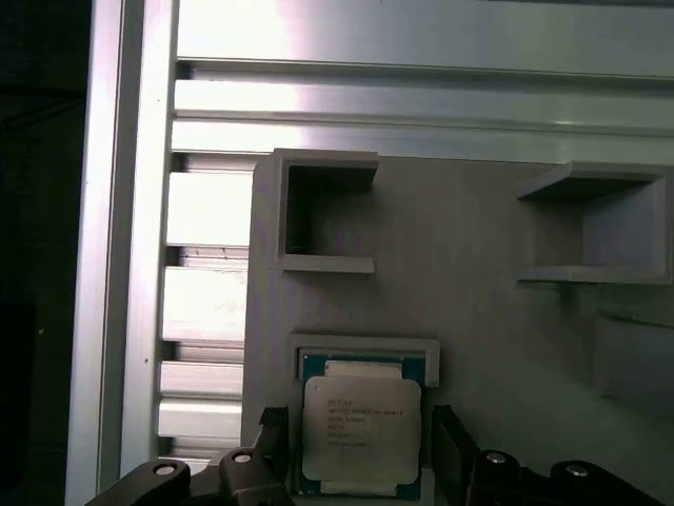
How far does the cpu located at <360, 444> sit from the spot at pixel <214, 239>, in inches? Number only.
Answer: 4.0
Depth-wise, the spot at pixel <24, 134> or the cpu located at <360, 444>: which comes first?
Answer: cpu located at <360, 444>
What's the depth of the spot at pixel <543, 351> in this frame, in inches? Number only.
Answer: 6.6
How far does the camera sit from the spot at pixel <608, 315>, in inches? Number only.
Answer: 6.6
